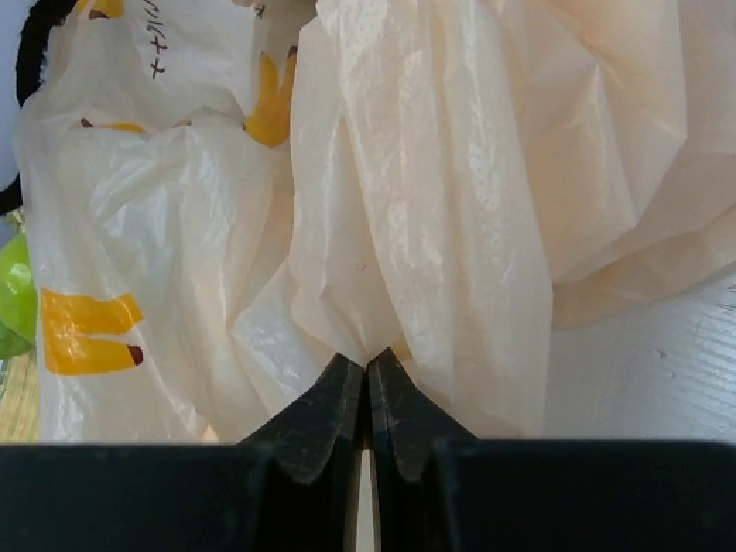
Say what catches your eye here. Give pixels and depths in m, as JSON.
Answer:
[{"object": "bag", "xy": [455, 181], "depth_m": 0.117}]

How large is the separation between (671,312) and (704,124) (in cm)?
5.1

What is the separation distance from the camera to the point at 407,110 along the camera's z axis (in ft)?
0.399

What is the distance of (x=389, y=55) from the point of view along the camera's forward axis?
4.85 inches

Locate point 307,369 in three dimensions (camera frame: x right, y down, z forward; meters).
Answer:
(-0.016, 0.025, 0.151)

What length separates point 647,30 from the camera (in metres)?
0.137

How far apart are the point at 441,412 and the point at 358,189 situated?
5.8 centimetres

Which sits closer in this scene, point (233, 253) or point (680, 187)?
point (680, 187)

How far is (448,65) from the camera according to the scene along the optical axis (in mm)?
118

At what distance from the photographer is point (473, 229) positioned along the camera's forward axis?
0.117 meters

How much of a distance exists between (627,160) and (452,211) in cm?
5.4

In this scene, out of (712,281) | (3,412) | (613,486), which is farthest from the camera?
(3,412)

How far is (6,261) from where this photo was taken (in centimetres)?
31.2

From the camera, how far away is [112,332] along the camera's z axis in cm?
21.3

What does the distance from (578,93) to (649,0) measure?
0.031 m

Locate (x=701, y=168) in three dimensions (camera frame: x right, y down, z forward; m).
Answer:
(0.089, -0.029, 0.148)

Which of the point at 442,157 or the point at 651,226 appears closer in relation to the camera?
the point at 442,157

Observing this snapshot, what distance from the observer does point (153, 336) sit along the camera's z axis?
0.211m
